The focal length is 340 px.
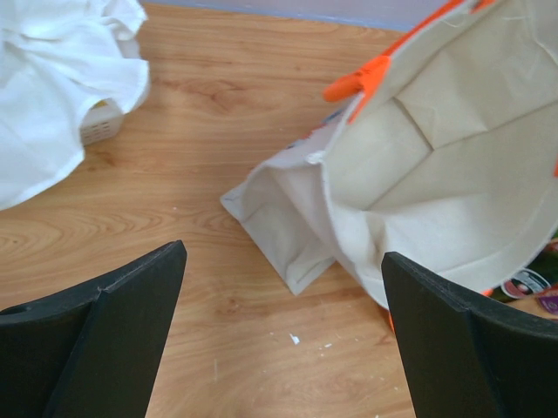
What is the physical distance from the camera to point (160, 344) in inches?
4.89

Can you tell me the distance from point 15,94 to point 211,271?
0.242m

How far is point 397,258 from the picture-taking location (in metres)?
0.133

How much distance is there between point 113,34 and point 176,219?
0.642 ft

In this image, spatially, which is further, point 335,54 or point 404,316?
point 335,54

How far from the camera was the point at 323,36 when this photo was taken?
21.71 inches

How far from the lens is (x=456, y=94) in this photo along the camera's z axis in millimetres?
426

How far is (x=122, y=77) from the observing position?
0.992 feet

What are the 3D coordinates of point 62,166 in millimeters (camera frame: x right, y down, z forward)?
(-192, -39, 292)

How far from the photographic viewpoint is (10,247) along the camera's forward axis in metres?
0.341

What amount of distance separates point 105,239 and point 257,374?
0.729ft

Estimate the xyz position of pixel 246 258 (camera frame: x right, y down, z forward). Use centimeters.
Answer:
(-4.5, 5.5, 40.8)

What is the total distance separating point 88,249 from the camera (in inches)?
14.23

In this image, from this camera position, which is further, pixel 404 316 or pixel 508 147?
pixel 508 147

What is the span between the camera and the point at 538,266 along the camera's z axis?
0.352 m

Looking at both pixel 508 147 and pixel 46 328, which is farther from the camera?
pixel 508 147

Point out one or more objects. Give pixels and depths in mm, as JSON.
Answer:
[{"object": "table", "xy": [282, 287], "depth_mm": 409}]

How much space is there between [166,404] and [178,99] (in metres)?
0.358
